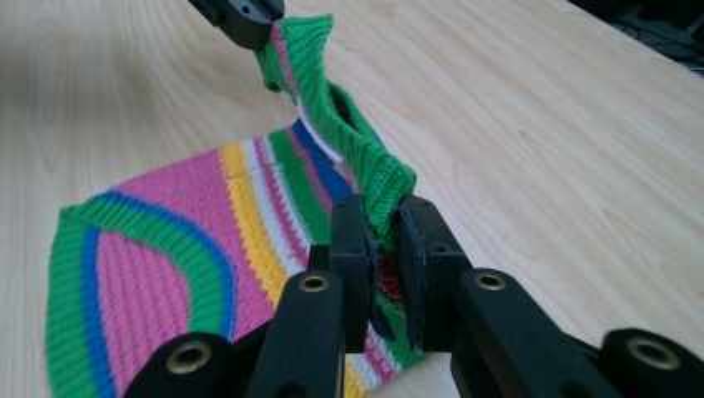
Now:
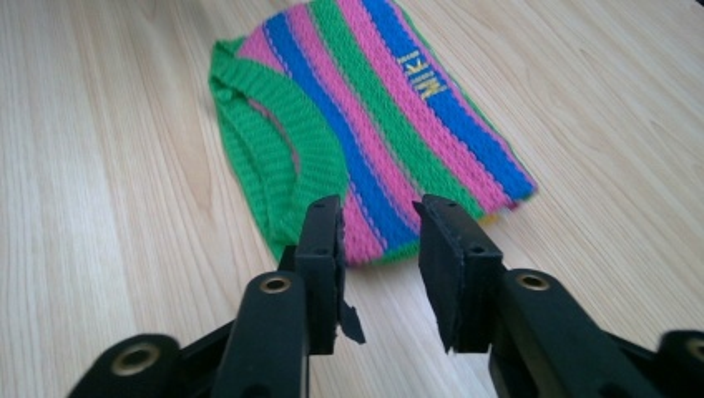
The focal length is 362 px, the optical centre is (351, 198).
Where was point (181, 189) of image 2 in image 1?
[35, 378]
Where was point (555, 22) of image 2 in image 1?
[490, 102]
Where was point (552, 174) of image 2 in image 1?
hidden
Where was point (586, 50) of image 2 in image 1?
[526, 131]
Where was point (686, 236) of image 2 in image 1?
hidden
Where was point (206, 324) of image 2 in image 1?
out of view
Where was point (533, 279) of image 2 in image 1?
on the gripper
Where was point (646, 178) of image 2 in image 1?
[599, 289]
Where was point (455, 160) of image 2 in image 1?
hidden
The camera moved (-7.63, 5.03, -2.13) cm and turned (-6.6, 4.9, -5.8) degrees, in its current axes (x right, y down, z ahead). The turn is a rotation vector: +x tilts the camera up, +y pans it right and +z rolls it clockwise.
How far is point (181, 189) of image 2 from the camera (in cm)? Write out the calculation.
Same point in image 1: (35, 378)
Lens distortion: small
Corrected for the turn = (35, 378) rotated by (6.6, -4.9, 5.8) degrees = (-23, 306)
Parallax in x = -23 - 181 = -204 px
Pixels from centre = -23 - 351 = -374 px
Depth = (focal length * move right - pixels from centre * move ahead) / parallax = (362 * (-7.63) - (-374) * (-2.13)) / (-204) = (-2762.06 - 796.62) / (-204) = -3558.68 / (-204) = 17.4 cm
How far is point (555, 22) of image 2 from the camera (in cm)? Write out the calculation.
Same point in image 1: (490, 102)
Lens distortion: small
Corrected for the turn = (490, 102) rotated by (6.6, -4.9, 5.8) degrees = (471, 73)
Parallax in x = 471 - 555 = -84 px
Pixels from centre = 471 - 351 = 120 px
Depth = (focal length * move right - pixels from centre * move ahead) / parallax = (362 * (-7.63) - 120 * (-2.13)) / (-84) = (-2762.06 - (-255.6)) / (-84) = -2506.46 / (-84) = 29.8 cm
